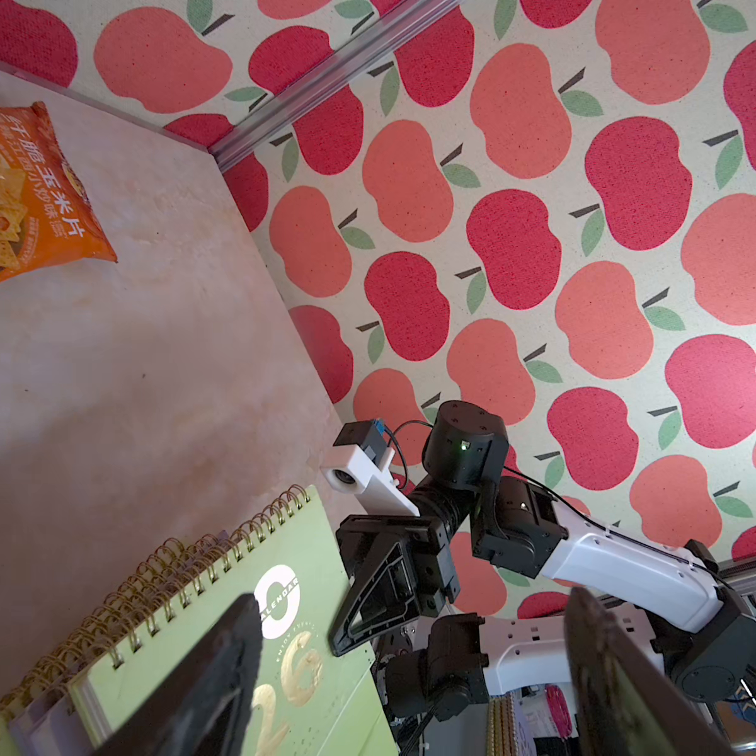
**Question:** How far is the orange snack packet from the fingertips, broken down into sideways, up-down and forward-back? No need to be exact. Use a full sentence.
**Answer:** The arm brings its fingertips to the orange snack packet by translating the gripper 290 mm left, 64 mm up and 264 mm forward.

